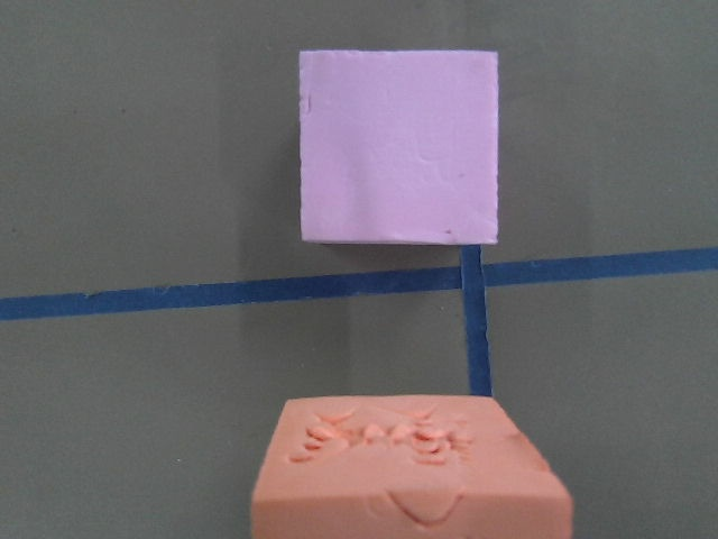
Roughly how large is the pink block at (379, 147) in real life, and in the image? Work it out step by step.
Physical size ~ 6.1 cm
Opposite edges: (301, 147), (496, 147)
Apparent size = 496 - 301 = 195 px
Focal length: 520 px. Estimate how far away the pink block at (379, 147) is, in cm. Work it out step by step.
Depth = focal length * physical size / apparent size = 520 * 6.1 / 195 = 16.3 cm
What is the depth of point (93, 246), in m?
0.23
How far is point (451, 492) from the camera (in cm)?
10.6
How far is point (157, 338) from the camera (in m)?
0.23
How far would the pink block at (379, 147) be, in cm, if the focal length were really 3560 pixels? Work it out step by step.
Depth = focal length * physical size / apparent size = 3560 * 6.1 / 195 = 111.4 cm
